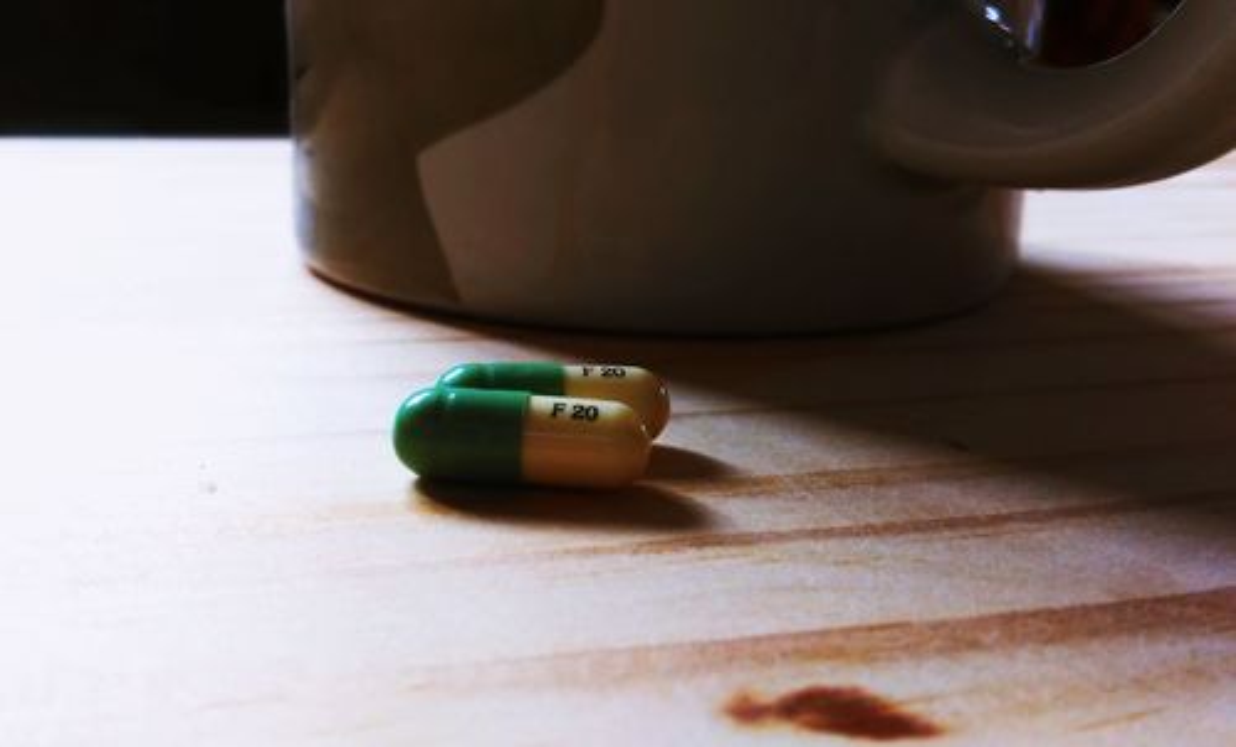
1. Along the viewing direction, how far away is the pill near 520,439? No need to be exact.
About 15 centimeters
